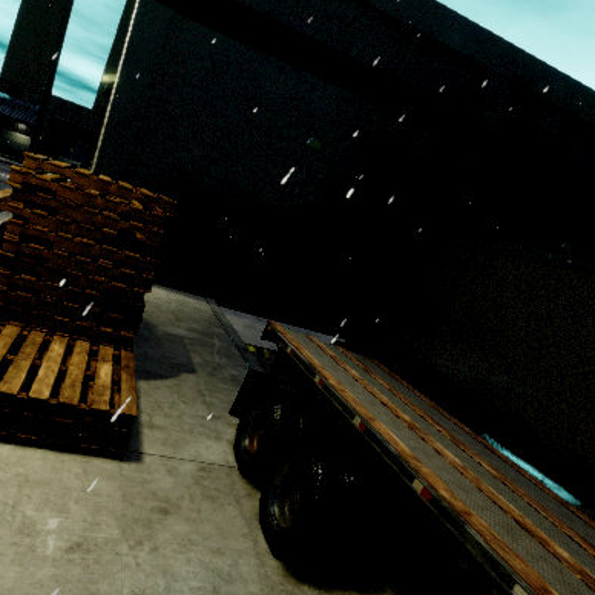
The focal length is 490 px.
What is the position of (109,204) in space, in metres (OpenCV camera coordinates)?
(-2.48, -1.21, 6.30)

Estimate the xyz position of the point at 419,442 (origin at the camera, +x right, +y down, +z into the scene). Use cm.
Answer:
(111, 134, 459)

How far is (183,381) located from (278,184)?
30.3 ft

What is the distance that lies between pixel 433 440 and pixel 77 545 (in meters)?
3.26

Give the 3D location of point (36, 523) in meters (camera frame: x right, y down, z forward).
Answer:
(-2.11, 1.82, 3.79)

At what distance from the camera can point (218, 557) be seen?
13.8ft

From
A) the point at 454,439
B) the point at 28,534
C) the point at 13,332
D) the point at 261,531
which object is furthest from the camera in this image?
the point at 13,332

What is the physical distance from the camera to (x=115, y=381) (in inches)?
226

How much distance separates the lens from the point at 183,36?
13660 mm

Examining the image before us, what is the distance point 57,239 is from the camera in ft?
20.3

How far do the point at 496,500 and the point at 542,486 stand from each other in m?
1.37

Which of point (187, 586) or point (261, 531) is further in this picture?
point (261, 531)

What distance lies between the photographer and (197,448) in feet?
19.2

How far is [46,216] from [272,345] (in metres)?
7.54

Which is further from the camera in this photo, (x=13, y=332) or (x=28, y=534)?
(x=13, y=332)

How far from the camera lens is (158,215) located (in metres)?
6.53

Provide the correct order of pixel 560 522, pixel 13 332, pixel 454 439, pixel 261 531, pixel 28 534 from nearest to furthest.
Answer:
pixel 28 534 → pixel 560 522 → pixel 261 531 → pixel 454 439 → pixel 13 332

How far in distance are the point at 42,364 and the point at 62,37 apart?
1102 cm

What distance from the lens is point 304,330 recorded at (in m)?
16.4

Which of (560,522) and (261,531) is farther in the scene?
(261,531)

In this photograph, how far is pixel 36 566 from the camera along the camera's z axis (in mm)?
3399

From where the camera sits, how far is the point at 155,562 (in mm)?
3871

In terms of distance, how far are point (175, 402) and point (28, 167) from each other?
12.0 feet
